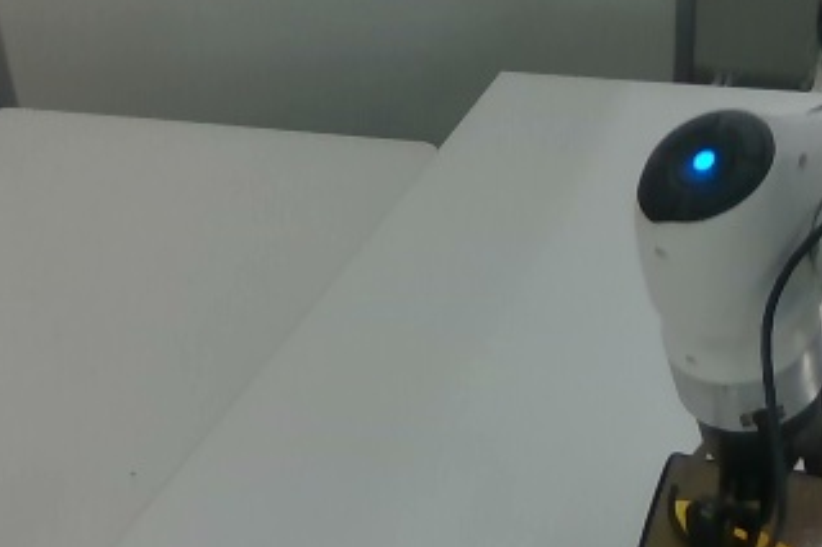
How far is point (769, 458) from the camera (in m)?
0.923
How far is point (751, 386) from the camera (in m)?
0.855
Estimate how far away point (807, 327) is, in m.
0.848
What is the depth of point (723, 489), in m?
0.961
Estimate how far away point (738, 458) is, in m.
0.930
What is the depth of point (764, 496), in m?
0.971
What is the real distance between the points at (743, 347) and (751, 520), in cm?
17.9
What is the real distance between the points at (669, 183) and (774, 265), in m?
0.068
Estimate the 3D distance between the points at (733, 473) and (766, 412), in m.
0.080
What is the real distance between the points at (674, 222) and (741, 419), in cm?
15.5
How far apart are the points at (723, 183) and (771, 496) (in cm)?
27.0
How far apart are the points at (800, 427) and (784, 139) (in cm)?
20.1
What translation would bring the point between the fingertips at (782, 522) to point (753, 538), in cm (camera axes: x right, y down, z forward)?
-3.2, 0.9, -5.9
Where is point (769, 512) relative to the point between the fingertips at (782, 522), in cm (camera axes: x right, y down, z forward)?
-2.5, -0.8, -7.0
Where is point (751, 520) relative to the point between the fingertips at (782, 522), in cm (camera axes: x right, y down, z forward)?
-3.5, -0.3, -6.8
